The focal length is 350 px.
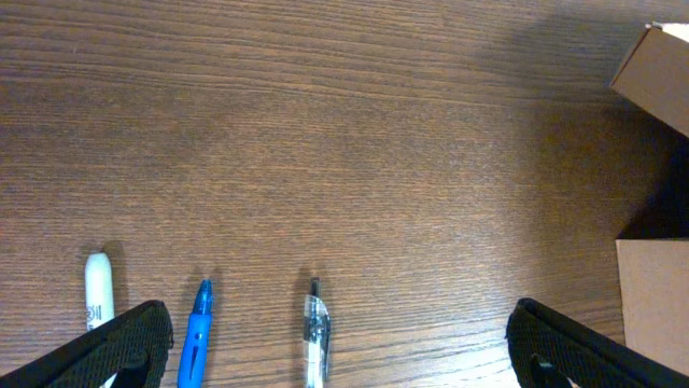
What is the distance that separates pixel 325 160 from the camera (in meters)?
0.204

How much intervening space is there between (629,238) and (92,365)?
0.295 metres

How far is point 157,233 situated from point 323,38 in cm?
14.7

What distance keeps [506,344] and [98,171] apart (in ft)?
0.827

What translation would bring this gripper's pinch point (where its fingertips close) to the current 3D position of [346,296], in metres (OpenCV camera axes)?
(0.001, 0.024, 0.102)

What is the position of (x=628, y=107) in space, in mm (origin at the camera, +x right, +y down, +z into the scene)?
(202, -63, 247)

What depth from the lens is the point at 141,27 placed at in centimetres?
19.4

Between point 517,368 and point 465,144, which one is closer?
point 517,368

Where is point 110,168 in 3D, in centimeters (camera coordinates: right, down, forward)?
(-12.4, -1.4, 18.3)

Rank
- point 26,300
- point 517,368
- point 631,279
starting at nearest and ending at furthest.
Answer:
point 517,368
point 26,300
point 631,279

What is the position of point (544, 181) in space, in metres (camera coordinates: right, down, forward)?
(0.130, -0.009, 0.228)

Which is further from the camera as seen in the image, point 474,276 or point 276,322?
point 474,276

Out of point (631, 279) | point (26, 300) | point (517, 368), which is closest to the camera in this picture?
point (517, 368)

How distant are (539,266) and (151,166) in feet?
0.783

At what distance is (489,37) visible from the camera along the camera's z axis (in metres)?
0.233

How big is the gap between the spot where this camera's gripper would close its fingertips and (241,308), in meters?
0.111

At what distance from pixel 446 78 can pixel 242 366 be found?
20.8 cm

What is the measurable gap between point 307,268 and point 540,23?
23.1 cm

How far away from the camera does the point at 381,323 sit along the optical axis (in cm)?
20.0

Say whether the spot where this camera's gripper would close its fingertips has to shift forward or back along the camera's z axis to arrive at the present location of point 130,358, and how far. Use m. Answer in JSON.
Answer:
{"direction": "back", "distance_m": 0.017}

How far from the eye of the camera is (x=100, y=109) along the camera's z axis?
0.186 m

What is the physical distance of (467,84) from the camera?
0.226 m

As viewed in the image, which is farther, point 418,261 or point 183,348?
point 418,261

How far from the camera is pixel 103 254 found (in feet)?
0.564

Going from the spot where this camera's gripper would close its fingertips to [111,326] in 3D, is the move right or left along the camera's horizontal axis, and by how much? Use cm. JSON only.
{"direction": "left", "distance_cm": 5.0}

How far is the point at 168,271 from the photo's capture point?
0.183 metres

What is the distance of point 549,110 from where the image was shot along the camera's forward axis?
235 millimetres
